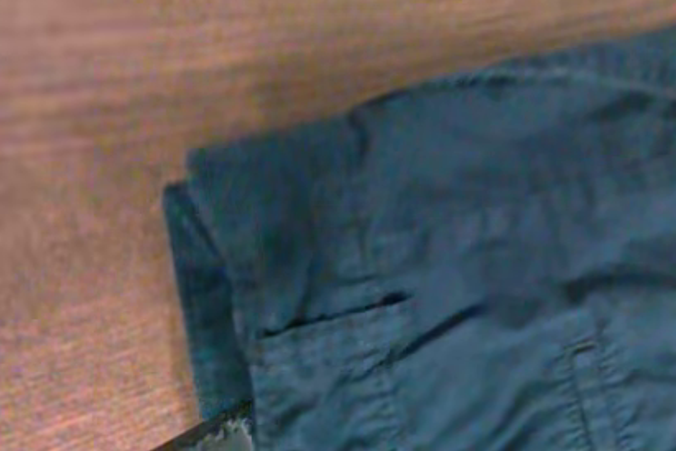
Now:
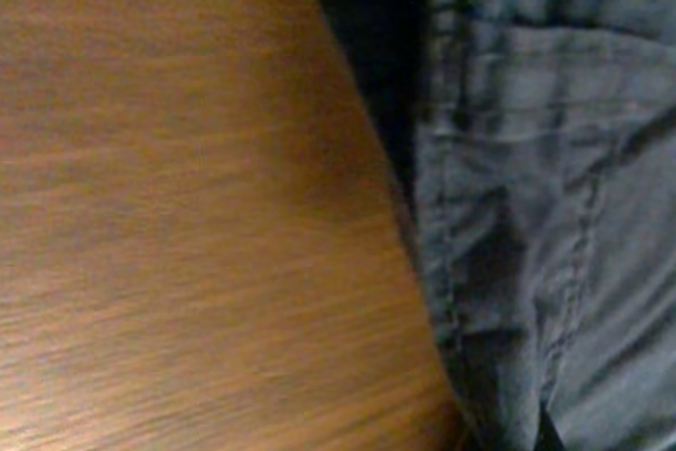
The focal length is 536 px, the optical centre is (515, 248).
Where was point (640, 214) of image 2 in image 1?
[496, 371]
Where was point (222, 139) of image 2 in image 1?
[178, 386]
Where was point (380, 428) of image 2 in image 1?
out of view
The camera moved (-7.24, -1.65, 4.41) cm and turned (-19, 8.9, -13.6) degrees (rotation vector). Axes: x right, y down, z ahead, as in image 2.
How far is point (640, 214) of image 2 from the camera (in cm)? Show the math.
In image 1: (496, 371)
Lens distortion: small
Corrected for the turn = (496, 371) rotated by (19, -8.9, 13.6) degrees = (405, 175)
Disparity in x = 405 - 640 = -235 px
Pixels from centre = 405 - 515 = -110 px
Depth = (focal length * move right - pixels from centre * move ahead) / disparity = (536 * (-7.24) - (-110) * 4.41) / (-235) = (-3880.64 - (-485.1)) / (-235) = -3395.54 / (-235) = 14.4 cm
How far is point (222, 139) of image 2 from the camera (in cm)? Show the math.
In image 1: (178, 386)
Lens distortion: small
Corrected for the turn = (178, 386) rotated by (19, -8.9, 13.6) degrees = (46, 109)
Disparity in x = 46 - 222 = -176 px
Pixels from centre = 46 - 515 = -469 px
Depth = (focal length * move right - pixels from centre * move ahead) / disparity = (536 * (-7.24) - (-469) * 4.41) / (-176) = (-3880.64 - (-2068.29)) / (-176) = -1812.35 / (-176) = 10.3 cm
